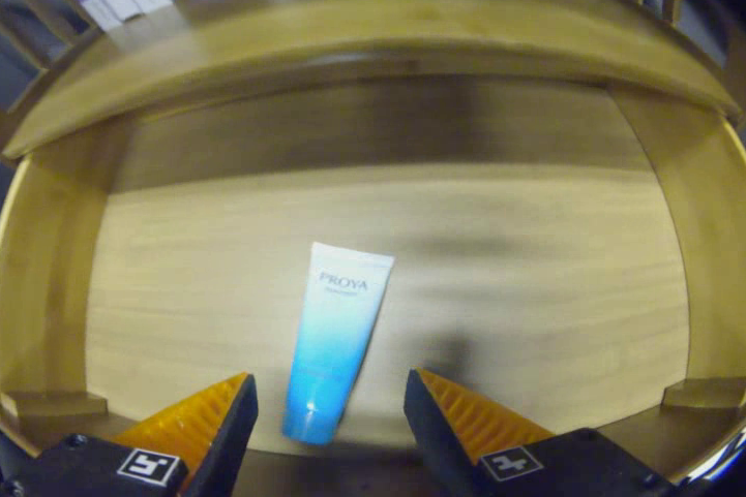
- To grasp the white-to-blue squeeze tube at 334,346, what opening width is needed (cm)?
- 4.4cm.
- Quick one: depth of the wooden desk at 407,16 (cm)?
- 11.4cm.
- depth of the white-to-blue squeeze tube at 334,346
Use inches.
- 7.7in.
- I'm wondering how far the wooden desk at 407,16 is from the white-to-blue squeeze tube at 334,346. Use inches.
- 8.3in.
